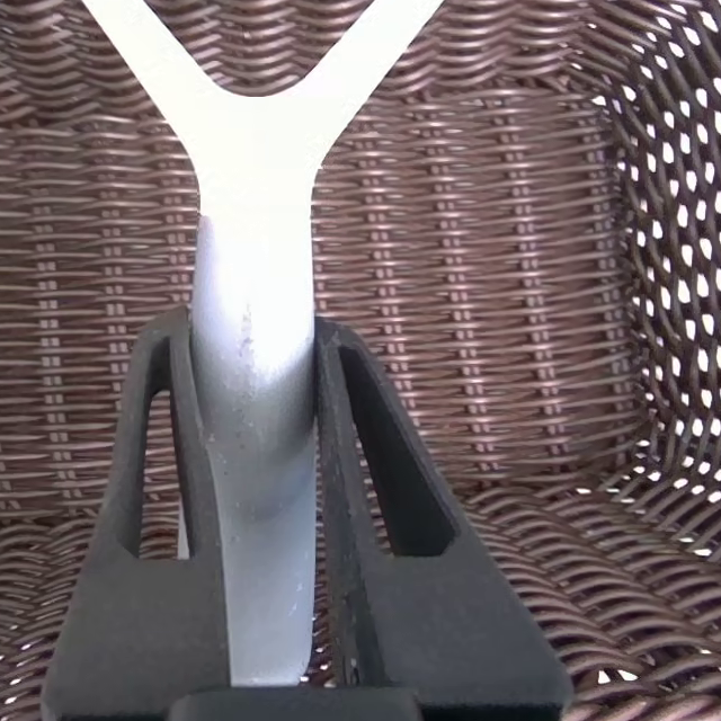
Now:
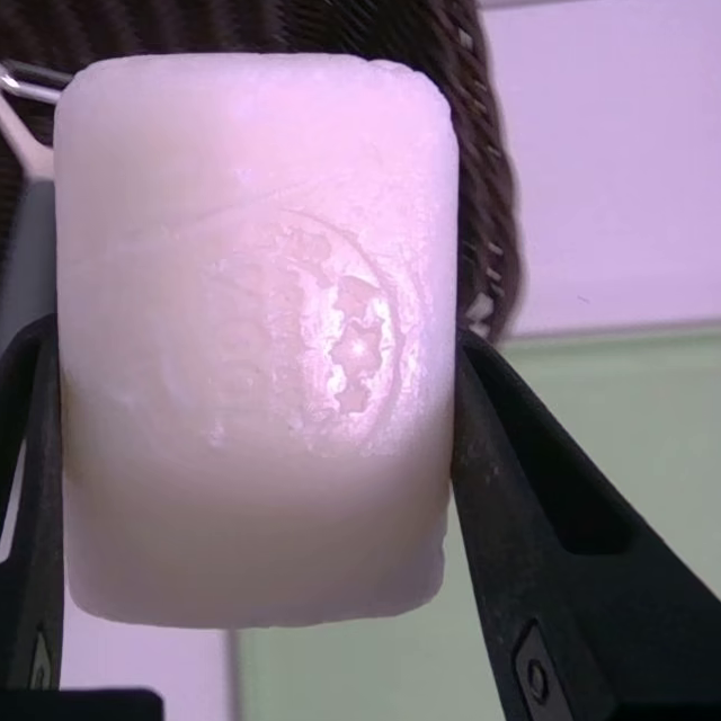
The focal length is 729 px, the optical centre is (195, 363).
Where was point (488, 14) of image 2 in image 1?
out of view
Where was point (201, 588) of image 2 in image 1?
out of view
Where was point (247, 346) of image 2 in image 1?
out of view
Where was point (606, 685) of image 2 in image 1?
on the gripper
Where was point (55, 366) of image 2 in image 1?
on the gripper
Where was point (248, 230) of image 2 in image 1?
out of view
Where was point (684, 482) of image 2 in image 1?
out of view
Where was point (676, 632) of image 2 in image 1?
on the gripper
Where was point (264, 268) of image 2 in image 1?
out of view
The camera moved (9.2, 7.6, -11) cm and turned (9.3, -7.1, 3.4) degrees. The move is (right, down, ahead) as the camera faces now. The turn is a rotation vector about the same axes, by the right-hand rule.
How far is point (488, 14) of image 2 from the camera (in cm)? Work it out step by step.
Same point in image 1: out of view, so can't triangulate
Depth by eye ≈ 35.3 cm
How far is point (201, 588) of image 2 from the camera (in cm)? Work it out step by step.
Same point in image 1: out of view, so can't triangulate
Depth by eye ≈ 11.6 cm
